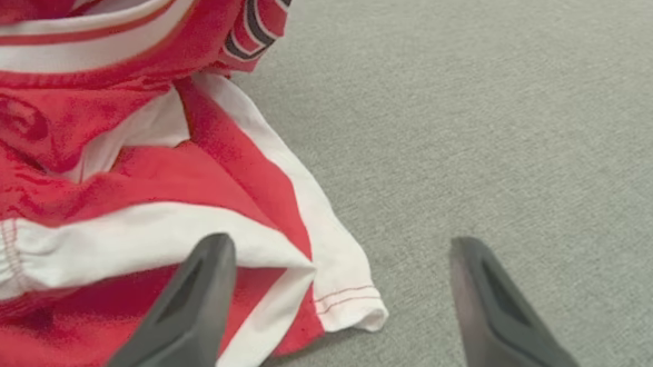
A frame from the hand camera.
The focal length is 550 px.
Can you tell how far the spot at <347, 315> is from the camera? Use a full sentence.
The camera depth at the spot at <347, 315> is 195 mm.
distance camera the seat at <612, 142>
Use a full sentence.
Seen from the camera, the seat at <612, 142> lies at a depth of 321 mm.
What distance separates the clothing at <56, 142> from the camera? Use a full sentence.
The depth of the clothing at <56, 142> is 162 mm.
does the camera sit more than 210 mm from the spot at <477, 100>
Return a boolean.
True
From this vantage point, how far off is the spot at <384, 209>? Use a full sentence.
The distance between the lens and the spot at <384, 209> is 249 mm.
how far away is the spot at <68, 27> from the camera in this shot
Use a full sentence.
The z-distance from the camera to the spot at <68, 27> is 178 mm.
